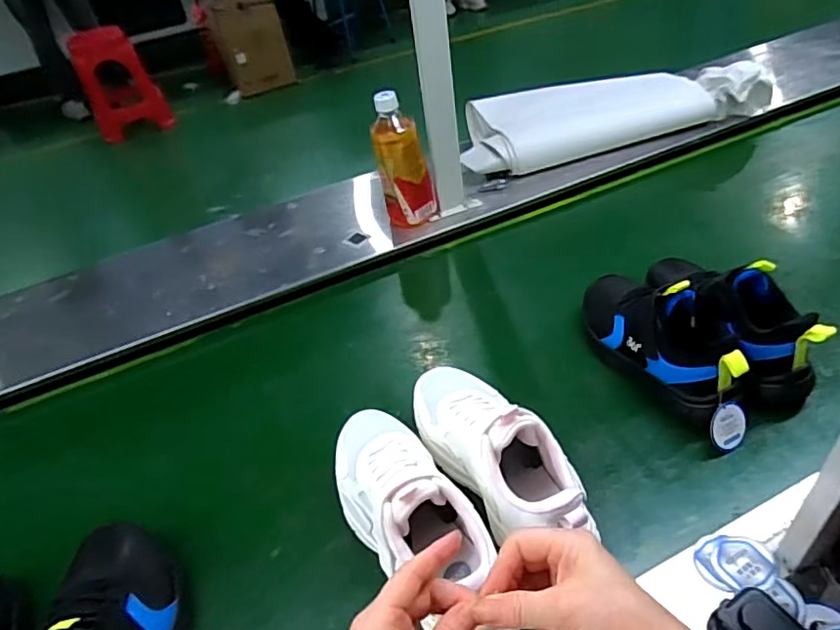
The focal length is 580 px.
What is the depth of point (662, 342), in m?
0.61
